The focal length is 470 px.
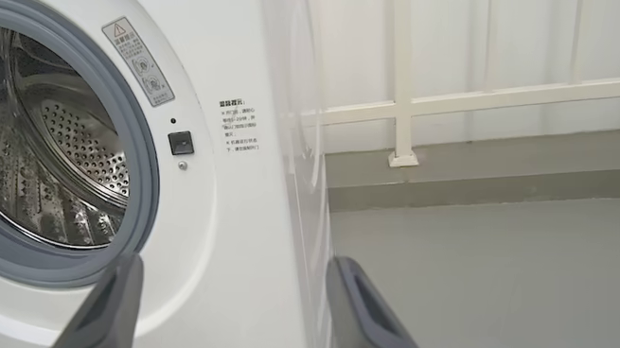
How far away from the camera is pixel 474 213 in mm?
1136

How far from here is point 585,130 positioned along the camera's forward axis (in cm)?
129.5

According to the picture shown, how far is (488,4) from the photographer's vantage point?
1.112 meters

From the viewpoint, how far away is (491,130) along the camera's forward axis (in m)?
1.309

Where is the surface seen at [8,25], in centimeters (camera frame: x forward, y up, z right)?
(36.3, 13.1, -25.8)

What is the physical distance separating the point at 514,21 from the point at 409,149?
0.355 m

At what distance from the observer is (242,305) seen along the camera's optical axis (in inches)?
17.69

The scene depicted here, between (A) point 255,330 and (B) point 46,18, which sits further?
(A) point 255,330

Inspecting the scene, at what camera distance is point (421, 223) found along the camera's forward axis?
3.656 ft

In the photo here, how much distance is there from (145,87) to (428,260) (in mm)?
741

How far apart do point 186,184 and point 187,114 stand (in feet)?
0.224

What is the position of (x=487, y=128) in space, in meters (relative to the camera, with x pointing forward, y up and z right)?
(1.308, 0.116, 0.447)

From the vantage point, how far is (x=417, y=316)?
32.44 inches

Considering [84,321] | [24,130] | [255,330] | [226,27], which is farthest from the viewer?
[24,130]

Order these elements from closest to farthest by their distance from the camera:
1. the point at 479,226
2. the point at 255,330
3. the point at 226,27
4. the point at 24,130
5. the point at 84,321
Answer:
the point at 84,321, the point at 226,27, the point at 255,330, the point at 24,130, the point at 479,226

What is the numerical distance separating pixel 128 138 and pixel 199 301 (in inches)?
6.99

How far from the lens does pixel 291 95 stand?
0.430 metres

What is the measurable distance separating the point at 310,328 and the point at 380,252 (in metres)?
0.563

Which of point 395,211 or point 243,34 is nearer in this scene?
point 243,34

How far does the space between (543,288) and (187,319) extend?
0.659 metres

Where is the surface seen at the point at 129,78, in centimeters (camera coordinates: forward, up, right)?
(38.0, 8.3, -15.4)

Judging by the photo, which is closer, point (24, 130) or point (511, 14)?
point (24, 130)

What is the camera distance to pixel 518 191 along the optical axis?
1.161 m
